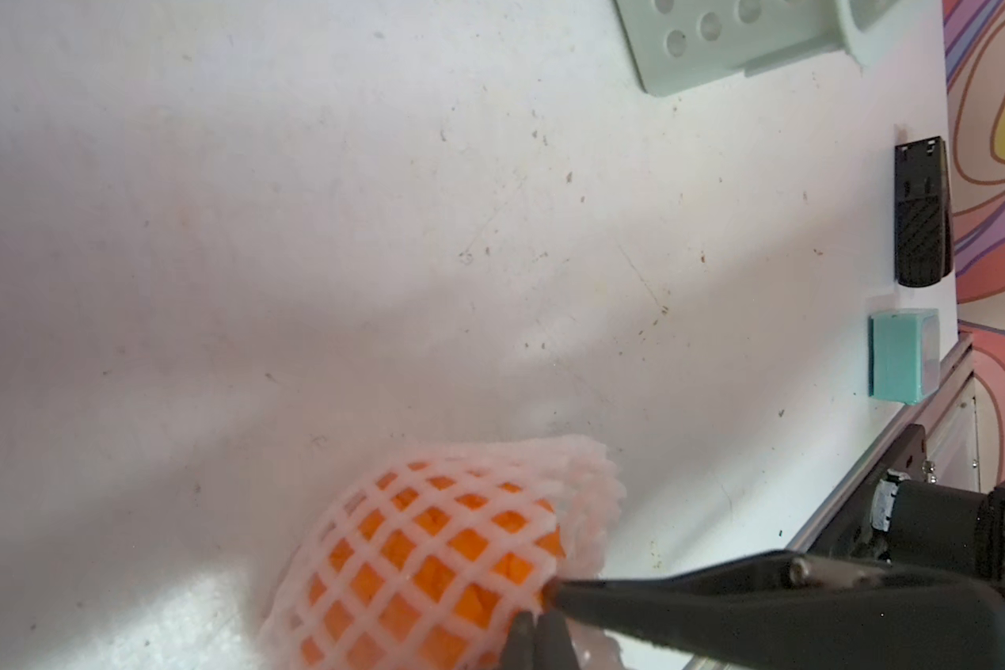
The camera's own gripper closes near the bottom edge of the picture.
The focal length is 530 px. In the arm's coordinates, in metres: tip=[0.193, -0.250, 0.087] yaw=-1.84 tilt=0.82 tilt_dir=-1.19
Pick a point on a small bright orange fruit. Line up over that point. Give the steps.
Small bright orange fruit: at (442, 589)
Spot straight below the gripper: (493, 616)
Gap right in the picture ~ -0.007 m
Gap up in the picture ~ 0.004 m
Picture right, in the arm's axes = (cos(yaw), sin(yaw)) = (cos(-1.84), sin(-1.84)) = (-0.266, -0.964)
Picture up, in the arm's axes = (-sin(yaw), cos(yaw)) = (0.964, -0.266)
Move = gap right * picture right + gap up * picture up = -0.007 * (-0.266, -0.964) + 0.004 * (0.964, -0.266) = (0.006, 0.006) m
Goal = tip + move = (0.193, -0.250) + (0.006, 0.006) = (0.199, -0.244) m
Distance to move = sqrt(0.006**2 + 0.006**2) = 0.008 m
Already lined up (within 0.02 m)? 0.008 < 0.02, so yes
